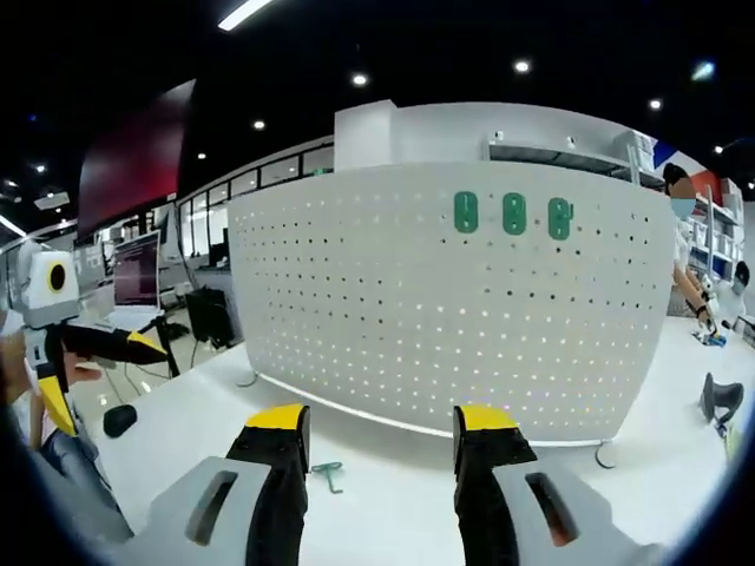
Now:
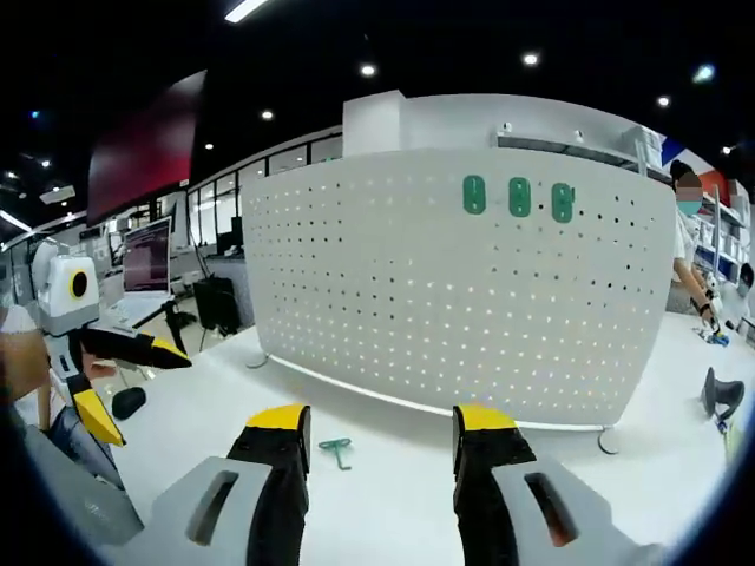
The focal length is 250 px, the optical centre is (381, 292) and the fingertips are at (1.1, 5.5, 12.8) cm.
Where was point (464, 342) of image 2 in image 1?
[456, 364]
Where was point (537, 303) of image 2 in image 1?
[532, 324]
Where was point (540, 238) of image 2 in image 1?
[536, 257]
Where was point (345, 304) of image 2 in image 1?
[333, 326]
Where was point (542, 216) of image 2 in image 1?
[537, 233]
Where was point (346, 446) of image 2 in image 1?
[337, 469]
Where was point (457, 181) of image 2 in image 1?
[448, 197]
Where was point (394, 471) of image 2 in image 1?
[388, 493]
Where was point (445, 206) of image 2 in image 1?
[435, 224]
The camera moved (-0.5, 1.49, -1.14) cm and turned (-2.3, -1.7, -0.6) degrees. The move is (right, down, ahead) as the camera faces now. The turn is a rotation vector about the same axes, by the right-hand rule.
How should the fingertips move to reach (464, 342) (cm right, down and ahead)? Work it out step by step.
Same point in image 1: (456, 364)
Lens distortion: too large to triangulate
Depth by eye ~ 30.4 cm
Right of the camera ~ 10.6 cm
Down from the camera ~ 6.5 cm
Offset = (right, down, depth) - fingertips = (10.6, 6.5, 30.4) - (1.1, 5.5, 12.8) = (9.5, 1.0, 17.6) cm
If I closed now, would that point be between the fingertips? no
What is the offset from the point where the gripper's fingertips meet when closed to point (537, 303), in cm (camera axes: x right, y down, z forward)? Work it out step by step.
Same point in image 1: (532, 324)
Lens distortion: too large to triangulate
Depth by eye ~ 25.0 cm
Right of the camera ~ 18.2 cm
Down from the camera ~ 1.4 cm
Offset = (right, down, depth) - fingertips = (18.2, 1.4, 25.0) - (1.1, 5.5, 12.8) = (17.1, -4.1, 12.2) cm
If I closed now, would that point be between the fingertips? no
